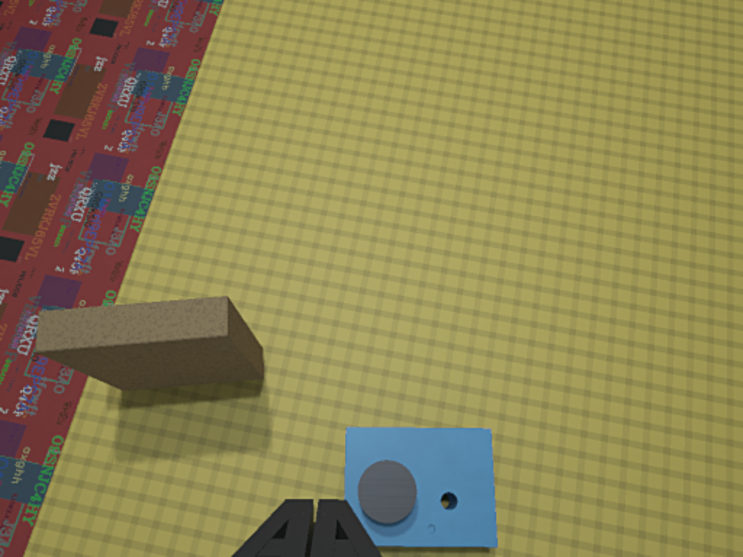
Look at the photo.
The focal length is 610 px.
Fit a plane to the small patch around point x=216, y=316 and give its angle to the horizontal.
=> 0 degrees
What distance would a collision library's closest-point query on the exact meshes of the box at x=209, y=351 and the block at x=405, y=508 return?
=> 3.3 inches
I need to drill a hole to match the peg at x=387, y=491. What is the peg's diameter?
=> 1.6 inches
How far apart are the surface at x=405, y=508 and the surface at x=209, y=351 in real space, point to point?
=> 6.8 inches
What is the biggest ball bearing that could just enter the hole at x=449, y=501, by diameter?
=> 0.5 inches
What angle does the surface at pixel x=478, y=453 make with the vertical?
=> 90 degrees
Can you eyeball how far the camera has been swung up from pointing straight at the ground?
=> 20 degrees
